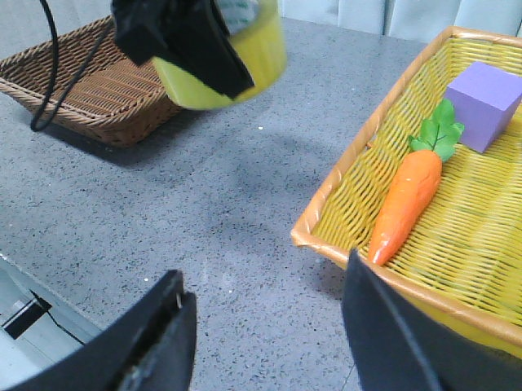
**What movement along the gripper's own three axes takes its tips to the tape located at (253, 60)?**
Left by 0.9 cm, then up by 5.3 cm, then forward by 21.2 cm.

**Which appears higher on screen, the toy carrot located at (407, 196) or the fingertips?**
The toy carrot located at (407, 196).

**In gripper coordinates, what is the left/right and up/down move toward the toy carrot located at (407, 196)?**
Right by 12.3 cm, then down by 6.0 cm.

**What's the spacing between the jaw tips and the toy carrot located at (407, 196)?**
26.4 cm.

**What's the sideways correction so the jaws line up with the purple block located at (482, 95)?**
Right by 21.5 cm.

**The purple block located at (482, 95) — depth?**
39.8 cm.

